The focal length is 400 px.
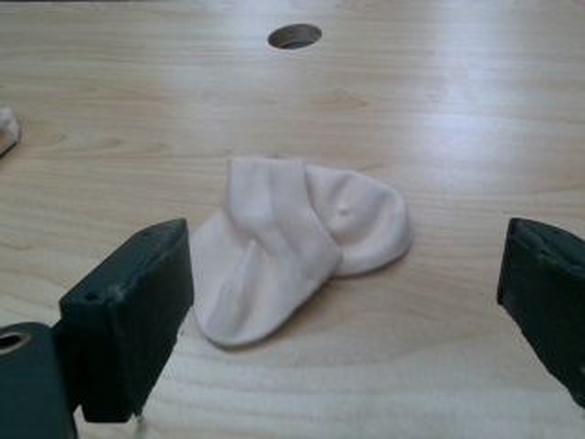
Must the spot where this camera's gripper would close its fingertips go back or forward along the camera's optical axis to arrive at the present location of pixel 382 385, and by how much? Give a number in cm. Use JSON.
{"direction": "forward", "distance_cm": 4.3}

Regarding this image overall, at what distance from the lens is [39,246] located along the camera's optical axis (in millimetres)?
232

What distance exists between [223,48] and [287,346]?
11.45 inches

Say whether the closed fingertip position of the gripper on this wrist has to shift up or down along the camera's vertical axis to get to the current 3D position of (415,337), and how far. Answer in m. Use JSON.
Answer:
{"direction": "down", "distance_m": 0.043}

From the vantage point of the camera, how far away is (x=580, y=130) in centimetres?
23.0

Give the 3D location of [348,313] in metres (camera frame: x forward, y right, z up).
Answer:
(0.176, 0.025, -0.042)

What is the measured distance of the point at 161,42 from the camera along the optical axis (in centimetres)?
38.8

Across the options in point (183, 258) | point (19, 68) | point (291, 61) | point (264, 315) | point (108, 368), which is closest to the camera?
point (108, 368)

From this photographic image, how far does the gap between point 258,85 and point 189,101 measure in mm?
55

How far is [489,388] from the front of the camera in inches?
5.79

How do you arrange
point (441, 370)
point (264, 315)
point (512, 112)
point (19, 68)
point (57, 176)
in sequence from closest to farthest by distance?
point (441, 370), point (264, 315), point (512, 112), point (57, 176), point (19, 68)

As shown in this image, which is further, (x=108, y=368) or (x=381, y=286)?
(x=381, y=286)

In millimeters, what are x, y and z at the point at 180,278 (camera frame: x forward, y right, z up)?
(88, -24, -13)

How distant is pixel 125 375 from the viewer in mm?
68

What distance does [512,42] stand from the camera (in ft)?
0.997

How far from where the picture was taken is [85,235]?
232 millimetres

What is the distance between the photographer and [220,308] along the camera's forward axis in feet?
0.597

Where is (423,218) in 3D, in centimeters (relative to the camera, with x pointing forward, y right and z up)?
(20.5, 6.9, 0.0)

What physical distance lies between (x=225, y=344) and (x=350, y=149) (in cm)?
13.9

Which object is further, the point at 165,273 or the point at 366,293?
the point at 366,293

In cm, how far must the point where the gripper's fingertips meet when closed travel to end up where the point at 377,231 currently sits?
8.9

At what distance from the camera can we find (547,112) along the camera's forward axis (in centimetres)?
24.5

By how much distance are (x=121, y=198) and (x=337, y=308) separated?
0.499 ft

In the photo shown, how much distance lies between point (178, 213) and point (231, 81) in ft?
0.463

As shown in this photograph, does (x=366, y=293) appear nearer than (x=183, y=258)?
No

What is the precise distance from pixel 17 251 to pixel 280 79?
21.1 cm

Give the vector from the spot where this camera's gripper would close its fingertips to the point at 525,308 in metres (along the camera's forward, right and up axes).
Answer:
(-0.031, 0.034, -0.012)
